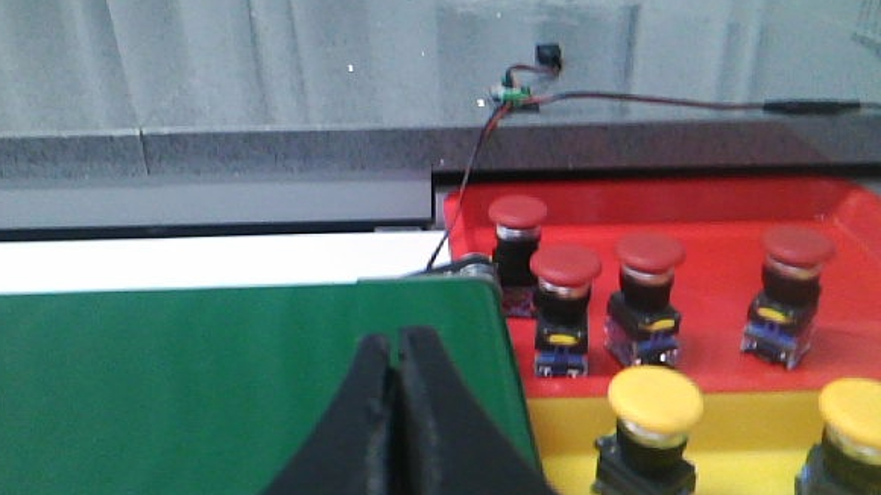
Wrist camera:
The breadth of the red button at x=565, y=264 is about 3.7 cm.
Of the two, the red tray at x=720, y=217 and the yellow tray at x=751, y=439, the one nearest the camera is the yellow tray.
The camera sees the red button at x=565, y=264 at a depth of 40.4 cm.
